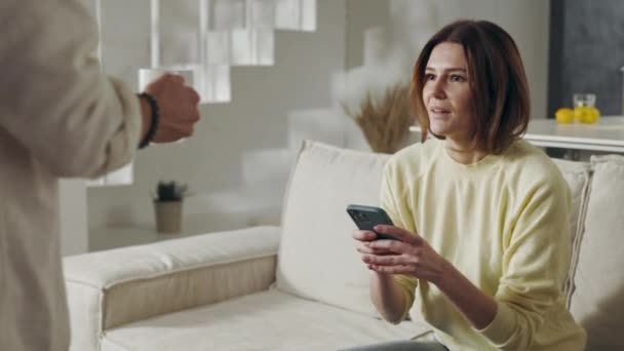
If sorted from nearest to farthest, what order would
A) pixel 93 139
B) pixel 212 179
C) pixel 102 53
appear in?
pixel 93 139, pixel 102 53, pixel 212 179

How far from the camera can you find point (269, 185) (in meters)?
5.43

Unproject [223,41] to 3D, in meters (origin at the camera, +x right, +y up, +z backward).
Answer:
(-0.45, 0.68, -4.45)

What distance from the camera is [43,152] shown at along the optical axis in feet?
3.38

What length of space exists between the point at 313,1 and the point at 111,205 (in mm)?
1538

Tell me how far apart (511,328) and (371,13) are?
4.44 m

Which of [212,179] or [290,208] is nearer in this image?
[290,208]

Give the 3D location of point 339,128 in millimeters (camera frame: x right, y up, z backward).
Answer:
(186, 319, -5957)

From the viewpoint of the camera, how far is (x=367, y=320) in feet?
7.74

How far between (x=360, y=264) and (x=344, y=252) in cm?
6

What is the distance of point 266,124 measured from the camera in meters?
5.38

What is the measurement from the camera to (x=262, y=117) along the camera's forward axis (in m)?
5.35

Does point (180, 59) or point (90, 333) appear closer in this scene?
point (90, 333)

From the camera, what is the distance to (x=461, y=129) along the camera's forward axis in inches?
67.5

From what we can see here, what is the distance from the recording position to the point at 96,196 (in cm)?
459

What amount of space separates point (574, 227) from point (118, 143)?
1.28 m

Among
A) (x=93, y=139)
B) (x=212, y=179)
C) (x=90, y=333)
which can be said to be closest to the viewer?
(x=93, y=139)

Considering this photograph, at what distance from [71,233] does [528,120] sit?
2.43m

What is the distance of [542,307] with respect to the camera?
1.62 metres

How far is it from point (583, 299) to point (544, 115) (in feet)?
12.6

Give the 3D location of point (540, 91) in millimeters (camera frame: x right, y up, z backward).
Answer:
(1473, 540, -5621)

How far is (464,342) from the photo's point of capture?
174cm

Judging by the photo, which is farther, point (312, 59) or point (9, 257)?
point (312, 59)
